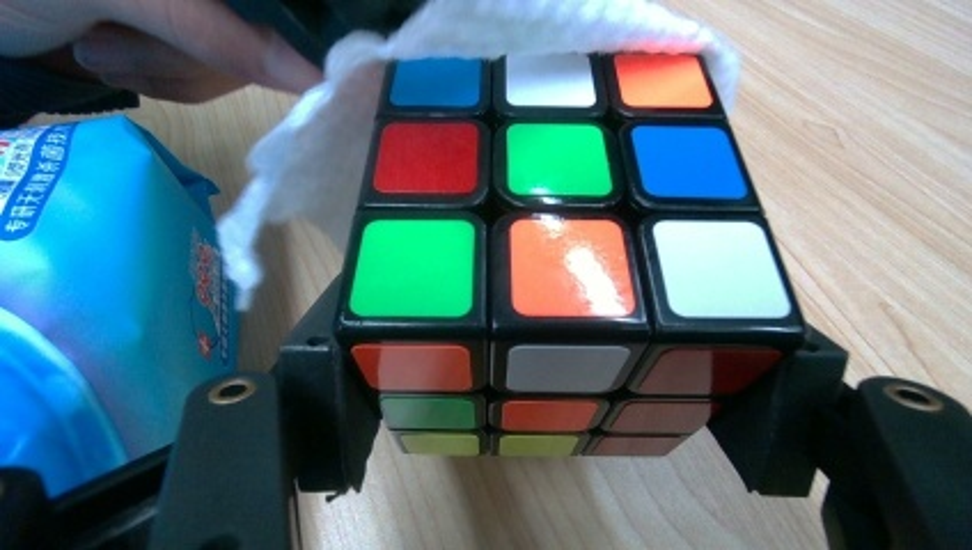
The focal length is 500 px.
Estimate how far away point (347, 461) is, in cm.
7.1
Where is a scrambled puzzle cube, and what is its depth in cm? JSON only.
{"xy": [551, 230], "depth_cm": 7.0}
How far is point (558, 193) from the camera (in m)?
0.07
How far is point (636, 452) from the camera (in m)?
0.10
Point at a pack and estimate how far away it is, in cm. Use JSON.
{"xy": [92, 264], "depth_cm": 9.8}
